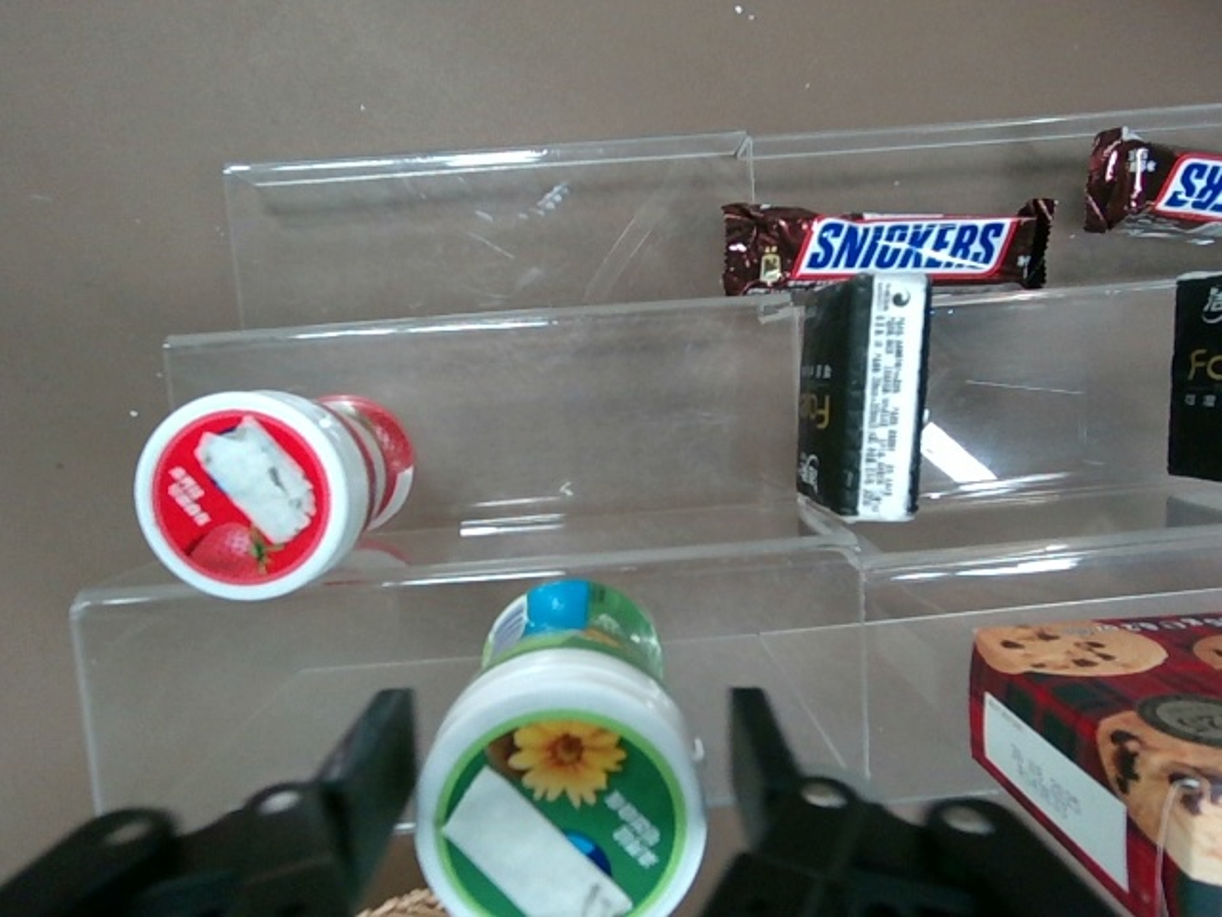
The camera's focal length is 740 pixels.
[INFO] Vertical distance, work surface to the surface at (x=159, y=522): 0.172 m
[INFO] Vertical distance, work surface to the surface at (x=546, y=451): 0.000 m
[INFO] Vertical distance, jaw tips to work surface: 0.211 m
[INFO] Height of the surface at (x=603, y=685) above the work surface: 0.228 m
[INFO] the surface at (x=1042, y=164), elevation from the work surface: 0.000 m
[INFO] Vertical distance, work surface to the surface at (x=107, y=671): 0.149 m
